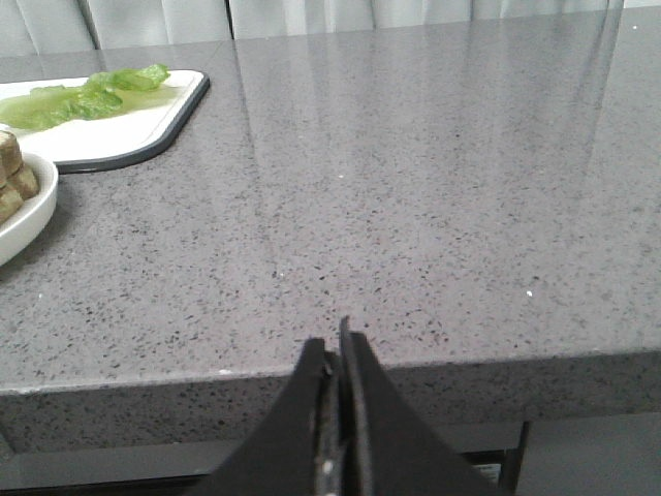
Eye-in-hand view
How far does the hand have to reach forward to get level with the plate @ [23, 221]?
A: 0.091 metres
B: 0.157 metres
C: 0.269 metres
B
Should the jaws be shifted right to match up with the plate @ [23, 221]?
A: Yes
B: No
B
